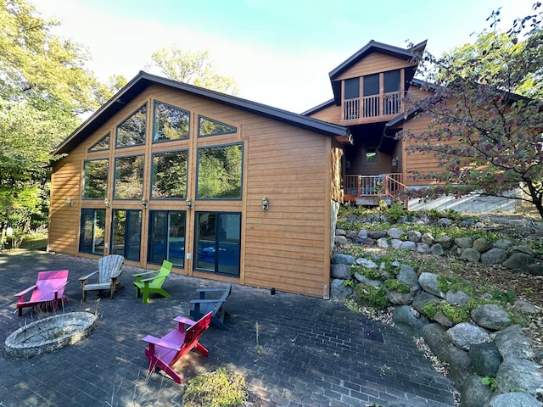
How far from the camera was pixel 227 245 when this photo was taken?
721 centimetres

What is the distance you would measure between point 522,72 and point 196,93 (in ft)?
25.3

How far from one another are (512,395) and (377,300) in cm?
297

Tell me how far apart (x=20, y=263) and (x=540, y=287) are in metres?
14.9

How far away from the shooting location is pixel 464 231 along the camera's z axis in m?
6.13

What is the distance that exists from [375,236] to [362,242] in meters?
0.45

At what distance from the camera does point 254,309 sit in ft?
17.1

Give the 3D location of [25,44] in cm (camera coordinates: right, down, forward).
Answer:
(-1425, -920, 1341)

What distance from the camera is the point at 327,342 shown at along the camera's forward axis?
3928 mm

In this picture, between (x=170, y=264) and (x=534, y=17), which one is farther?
(x=170, y=264)

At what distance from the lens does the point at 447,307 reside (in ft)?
12.5

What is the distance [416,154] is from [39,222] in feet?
64.6

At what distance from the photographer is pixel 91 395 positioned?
2691 millimetres

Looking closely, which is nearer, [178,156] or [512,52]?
[512,52]

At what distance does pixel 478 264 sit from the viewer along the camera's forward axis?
5.20m

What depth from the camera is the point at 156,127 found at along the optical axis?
8719 millimetres

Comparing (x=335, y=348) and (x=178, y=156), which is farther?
(x=178, y=156)

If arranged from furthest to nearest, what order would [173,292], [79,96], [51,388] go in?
[79,96]
[173,292]
[51,388]

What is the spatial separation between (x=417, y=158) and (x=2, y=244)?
1981 centimetres

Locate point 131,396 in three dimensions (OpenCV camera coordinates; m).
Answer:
(-1.63, 2.24, 2.69)

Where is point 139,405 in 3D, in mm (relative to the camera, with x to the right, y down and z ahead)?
(-1452, 2227, 2553)

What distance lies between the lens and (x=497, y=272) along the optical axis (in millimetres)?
4664

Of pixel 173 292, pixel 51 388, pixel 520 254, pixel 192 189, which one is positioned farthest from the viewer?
pixel 192 189
